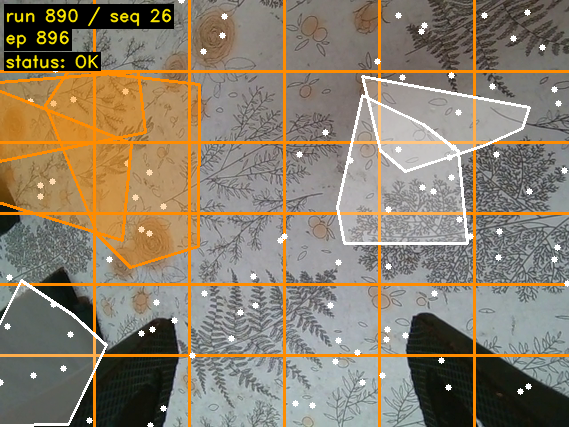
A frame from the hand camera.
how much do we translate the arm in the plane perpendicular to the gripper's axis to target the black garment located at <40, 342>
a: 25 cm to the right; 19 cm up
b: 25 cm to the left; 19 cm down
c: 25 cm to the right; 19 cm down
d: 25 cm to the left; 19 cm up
b
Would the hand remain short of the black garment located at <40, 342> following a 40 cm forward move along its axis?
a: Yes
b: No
b
